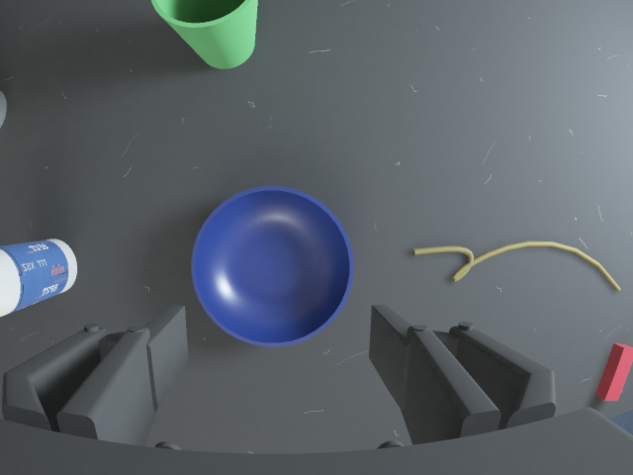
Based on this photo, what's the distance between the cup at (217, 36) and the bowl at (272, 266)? roughly 18.0cm
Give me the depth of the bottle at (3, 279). roughly 19.6cm
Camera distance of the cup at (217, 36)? roughly 21.8cm
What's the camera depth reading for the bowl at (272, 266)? roughly 30.9cm
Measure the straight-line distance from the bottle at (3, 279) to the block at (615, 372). roughly 58.5cm
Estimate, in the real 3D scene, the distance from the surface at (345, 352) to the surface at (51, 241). roughly 27.6cm
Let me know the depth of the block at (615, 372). roughly 33.4cm
